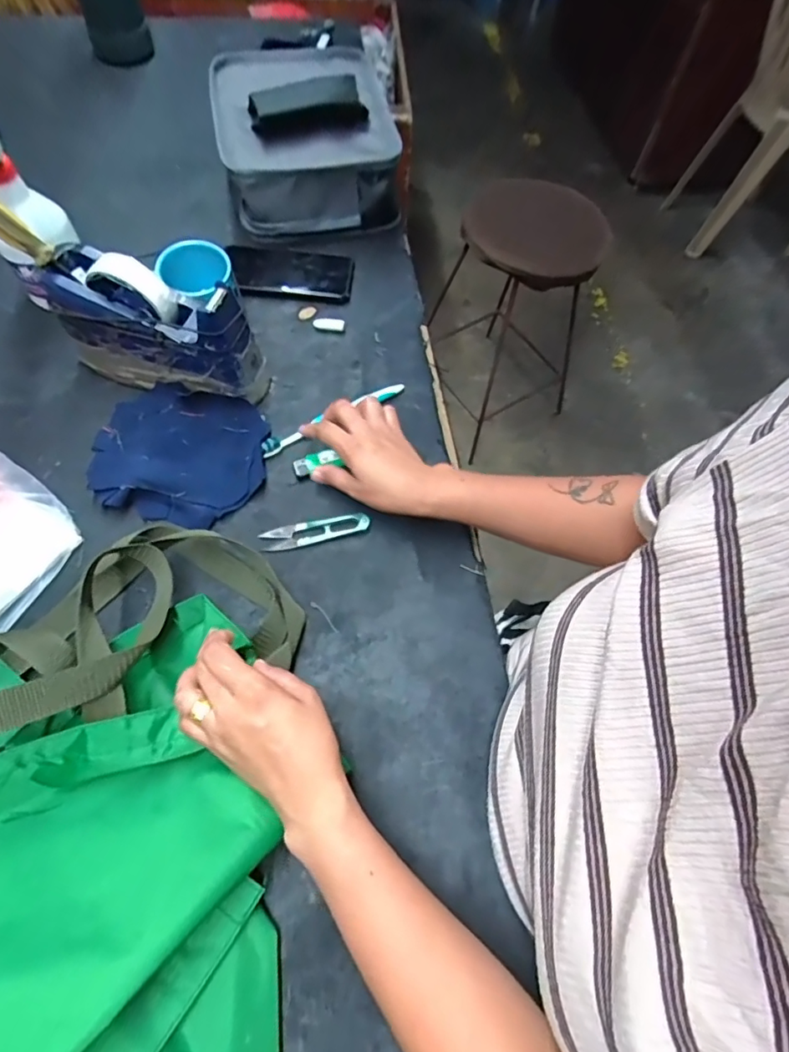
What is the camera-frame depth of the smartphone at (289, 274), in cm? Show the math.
Edges: (232, 267), (353, 279)
Real size across the view ≈ 15.1 cm
Apparent size = √((353 − 232)² + (279 − 267)²) = 122 px
Focal length ≈ 520 px
Distance = focal length × real size / apparent size = 520 × 15.1 / 122 = 64.4 cm
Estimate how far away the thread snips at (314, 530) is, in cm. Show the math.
Edges: (264, 543), (371, 519)
Real size across the view ≈ 10.5 cm
Apparent size = √((371 − 264)² + (543 − 519)²) = 110 px
Distance = focal length × real size / apparent size = 520 × 10.5 / 110 = 49.6 cm
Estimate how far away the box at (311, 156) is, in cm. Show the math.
Edges: (215, 140), (401, 140)
Real size across the view ≈ 24.6 cm
Apparent size = 401 − 215 = 186 px
Distance = focal length × real size / apparent size = 520 × 24.6 / 186 = 68.8 cm
